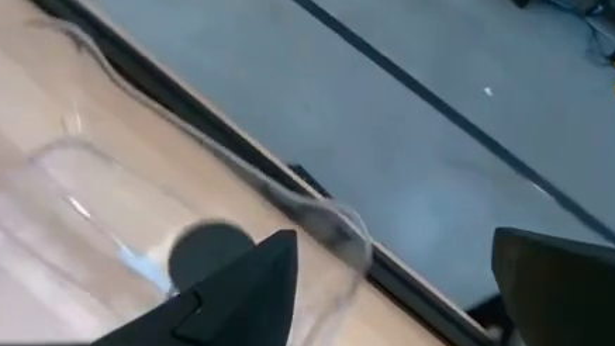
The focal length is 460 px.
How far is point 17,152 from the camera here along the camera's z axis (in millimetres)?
359

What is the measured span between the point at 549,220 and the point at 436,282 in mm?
600

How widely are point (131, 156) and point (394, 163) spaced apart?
1285mm

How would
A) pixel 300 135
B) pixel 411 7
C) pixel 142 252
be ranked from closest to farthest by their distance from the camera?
pixel 142 252 < pixel 300 135 < pixel 411 7

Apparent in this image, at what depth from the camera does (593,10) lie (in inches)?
99.94

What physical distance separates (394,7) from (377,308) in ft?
6.346

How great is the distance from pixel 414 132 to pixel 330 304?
1406 mm

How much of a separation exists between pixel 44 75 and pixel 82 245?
0.511ft

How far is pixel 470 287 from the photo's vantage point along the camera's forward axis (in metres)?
1.402

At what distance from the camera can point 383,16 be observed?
2006 mm

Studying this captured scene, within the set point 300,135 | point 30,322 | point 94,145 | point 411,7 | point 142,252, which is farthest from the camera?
point 411,7

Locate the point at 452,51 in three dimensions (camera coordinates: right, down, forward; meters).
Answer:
(0.659, -0.553, 2.015)

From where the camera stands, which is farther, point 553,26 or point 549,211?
point 553,26

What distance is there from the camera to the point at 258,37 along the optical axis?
5.671 feet

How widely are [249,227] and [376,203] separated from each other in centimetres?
113.9

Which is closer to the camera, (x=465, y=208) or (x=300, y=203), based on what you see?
(x=300, y=203)

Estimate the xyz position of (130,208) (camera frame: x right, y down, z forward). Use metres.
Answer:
(-0.131, 0.027, 0.358)

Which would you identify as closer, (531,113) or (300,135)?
(300,135)

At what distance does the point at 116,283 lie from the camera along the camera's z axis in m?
0.328

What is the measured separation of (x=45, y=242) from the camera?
33.0 centimetres

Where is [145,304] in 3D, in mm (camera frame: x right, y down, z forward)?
(-109, 90, 326)

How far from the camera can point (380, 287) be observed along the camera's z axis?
375 mm

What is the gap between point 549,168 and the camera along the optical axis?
70.44 inches
